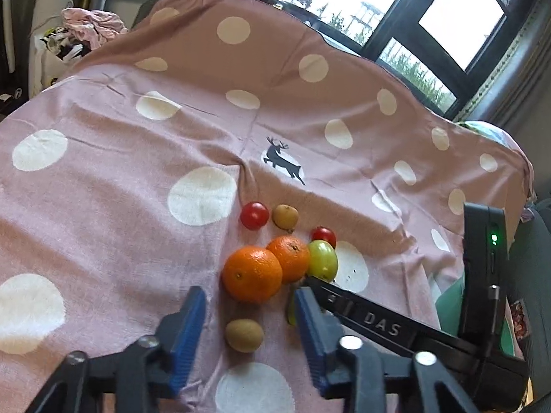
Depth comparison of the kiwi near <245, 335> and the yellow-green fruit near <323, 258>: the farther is the yellow-green fruit.
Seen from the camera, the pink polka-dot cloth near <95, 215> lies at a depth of 0.185 m.
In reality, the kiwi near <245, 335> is 0.027 m wide.
